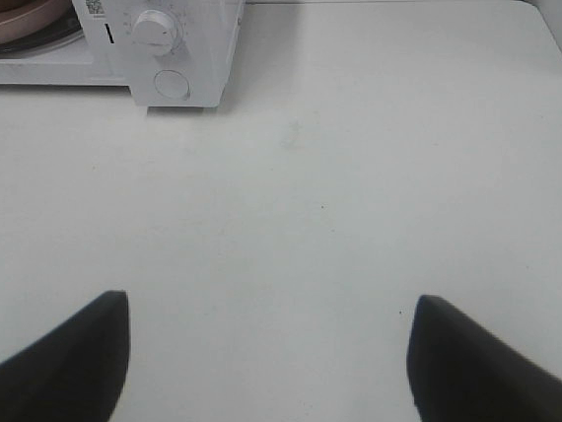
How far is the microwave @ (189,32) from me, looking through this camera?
about 0.447 m

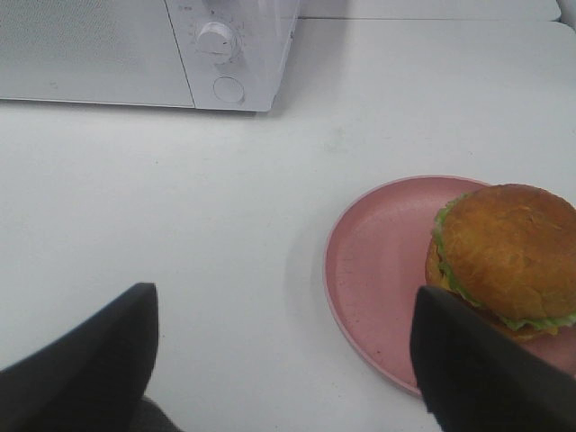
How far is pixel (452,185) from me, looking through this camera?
about 0.426 m

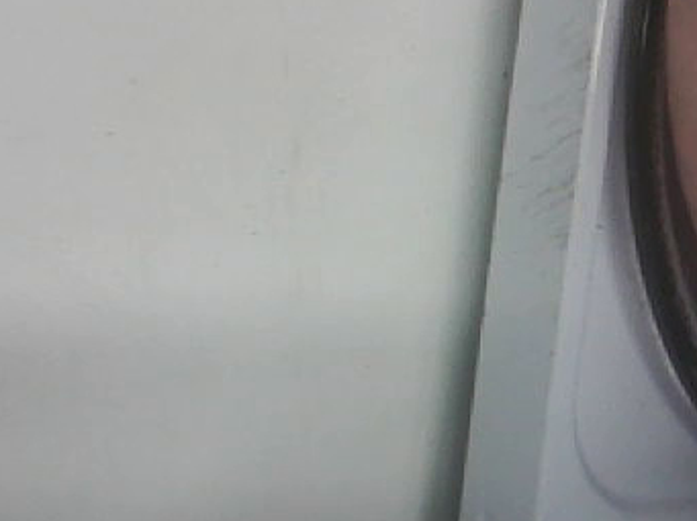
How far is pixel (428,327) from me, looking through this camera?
about 0.271 m

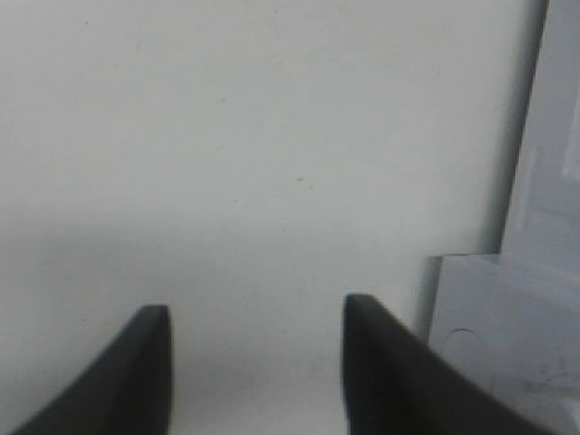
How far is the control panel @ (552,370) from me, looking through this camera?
about 0.250 m

